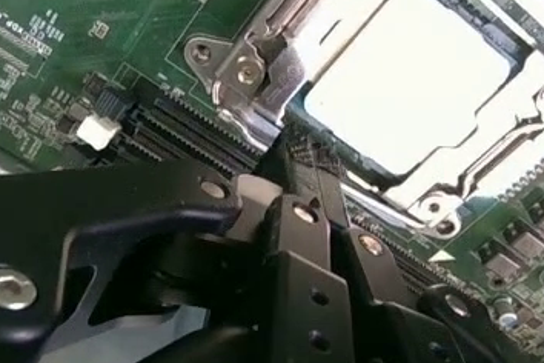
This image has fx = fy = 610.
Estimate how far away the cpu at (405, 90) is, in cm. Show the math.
True size ≈ 4.4 cm
Edges: (356, 150), (464, 20)
Size in the image = √((464 − 356)² + (150 − 20)²) = 169 px
Depth = focal length × true size ÷ size in the image = 610 × 4.4 ÷ 169 = 15.9 cm
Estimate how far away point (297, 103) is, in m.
0.167
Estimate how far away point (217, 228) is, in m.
0.109
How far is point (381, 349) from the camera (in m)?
0.096
